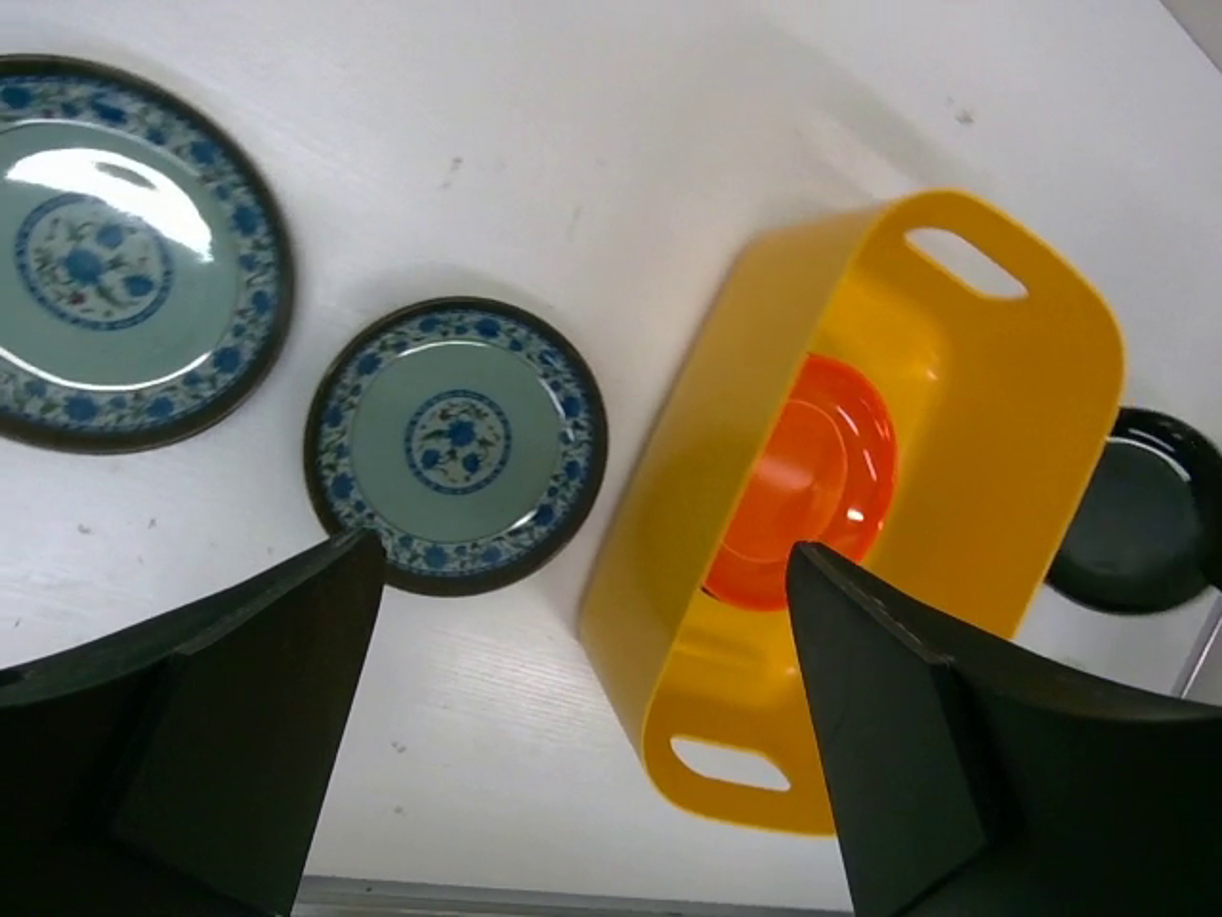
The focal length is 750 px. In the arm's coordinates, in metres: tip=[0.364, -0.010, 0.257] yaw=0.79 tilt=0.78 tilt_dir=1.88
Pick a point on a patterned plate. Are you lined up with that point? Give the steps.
Patterned plate: pixel (455, 434)
Where the gripper would land, going straight down: (396, 403)
Gap right in the image ≈ 0.029 m
Gap up in the image ≈ -0.016 m
Image right, in the arm's axes = (cos(yaw), sin(yaw)) = (cos(0.79), sin(0.79)) = (0.704, 0.710)
Image up, in the arm's axes = (-sin(yaw), cos(yaw)) = (-0.710, 0.704)
Move = gap right × image right + gap up × image up = 0.029 × (0.704, 0.710) + (-0.016) × (-0.710, 0.704) = (0.032, 0.009) m
Target = tip + move = (0.364, -0.010) + (0.032, 0.009) = (0.396, -0.001) m
Distance to move = √(0.032² + 0.009²) = 0.033 m
Lined up (within 0.02 m)? 0.033 ≥ 0.02, so no
